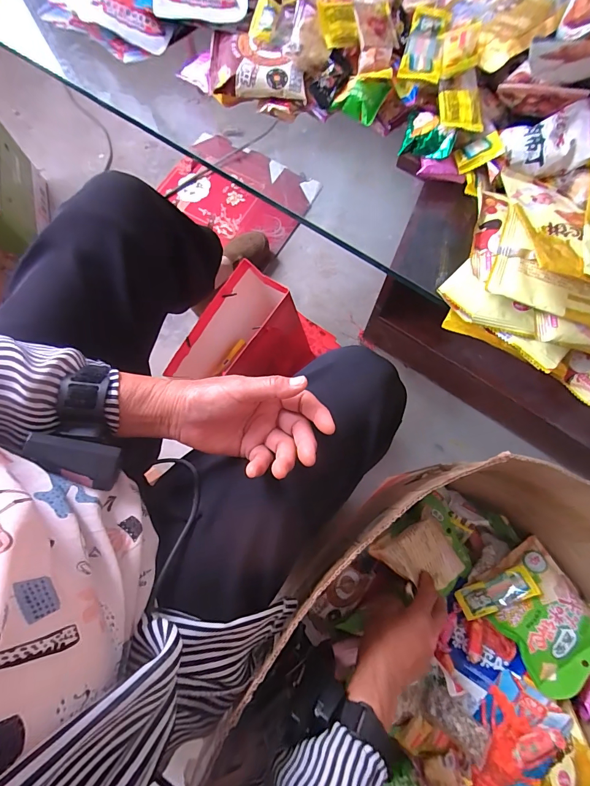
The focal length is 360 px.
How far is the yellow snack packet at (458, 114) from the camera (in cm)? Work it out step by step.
Opposite edges: (438, 111), (482, 111)
Physical size ≈ 4.1 cm
Size in the image = 482 - 438 = 44 px
Distance from the camera = focal length * physical size / size in the image = 360 * 4.1 / 44 = 33.5 cm
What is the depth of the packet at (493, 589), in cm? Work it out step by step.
Opposite edges: (459, 606), (533, 578)
Physical size ≈ 10.6 cm
Size in the image = sqrt((533 - 459)^2 + (606 - 578)^2) = 79 px
Distance from the camera = focal length * physical size / size in the image = 360 * 10.6 / 79 = 48.3 cm
